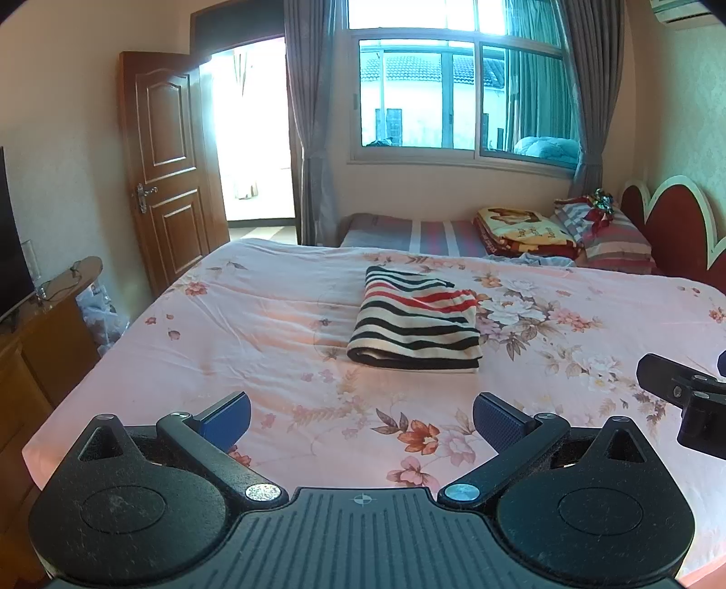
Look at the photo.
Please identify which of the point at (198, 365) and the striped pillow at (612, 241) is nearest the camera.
The point at (198, 365)
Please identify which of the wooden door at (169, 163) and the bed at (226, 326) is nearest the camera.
The bed
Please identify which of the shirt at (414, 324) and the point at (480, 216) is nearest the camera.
The shirt at (414, 324)
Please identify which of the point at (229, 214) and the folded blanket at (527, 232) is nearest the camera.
The folded blanket at (527, 232)
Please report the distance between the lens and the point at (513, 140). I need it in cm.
About 251.3 cm
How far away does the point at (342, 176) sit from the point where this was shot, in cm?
About 223.5 cm
